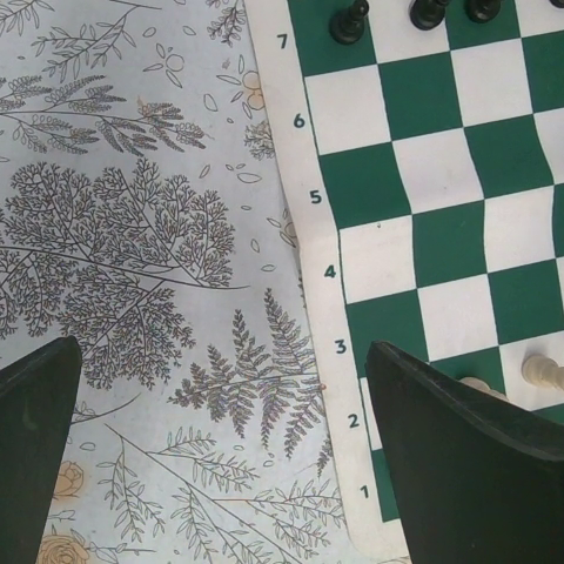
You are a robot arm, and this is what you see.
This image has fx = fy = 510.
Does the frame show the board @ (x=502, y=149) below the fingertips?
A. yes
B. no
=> B. no
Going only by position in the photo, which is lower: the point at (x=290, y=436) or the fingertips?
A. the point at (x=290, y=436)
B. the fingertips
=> A. the point at (x=290, y=436)
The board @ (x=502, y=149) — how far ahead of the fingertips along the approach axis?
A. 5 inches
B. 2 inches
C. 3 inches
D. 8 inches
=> A. 5 inches
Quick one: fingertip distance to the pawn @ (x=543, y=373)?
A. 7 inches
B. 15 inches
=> A. 7 inches
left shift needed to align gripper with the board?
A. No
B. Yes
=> A. No
